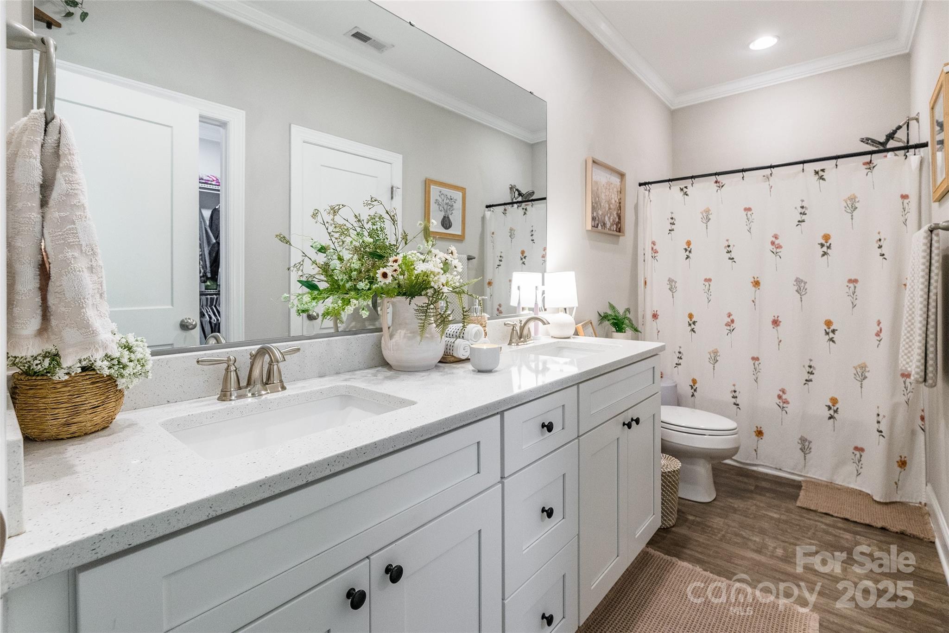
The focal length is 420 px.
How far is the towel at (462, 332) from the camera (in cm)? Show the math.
Edges: (446, 329), (484, 337)
True span ≈ 14.6 cm
Apparent span = sqrt((484 - 446)^2 + (337 - 329)^2) = 39 px
Depth = focal length * true span / apparent span = 420 * 14.6 / 39 = 157.2 cm
